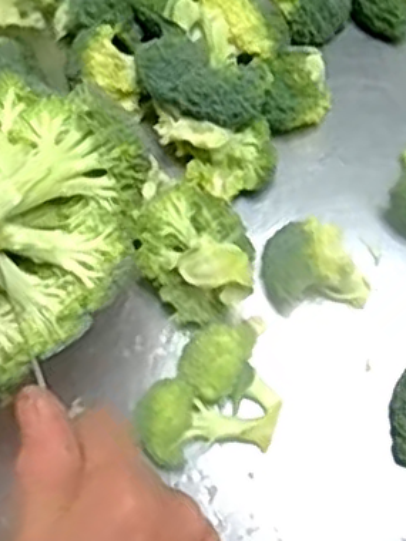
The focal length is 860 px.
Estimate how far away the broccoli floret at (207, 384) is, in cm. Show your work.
Edge pixels: (134, 425), (279, 396)
Actual size: about 7.6 cm
Size in the image = sqrt((279 - 134)^2 + (425 - 396)^2) = 148 px
Depth = focal length * actual size / size in the image = 860 * 7.6 / 148 = 44.2 cm
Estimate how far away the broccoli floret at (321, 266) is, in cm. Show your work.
Edge pixels: (261, 278), (366, 278)
Actual size: about 5.6 cm
Size in the image = 366 - 261 = 105 px
Depth = focal length * actual size / size in the image = 860 * 5.6 / 105 = 45.9 cm
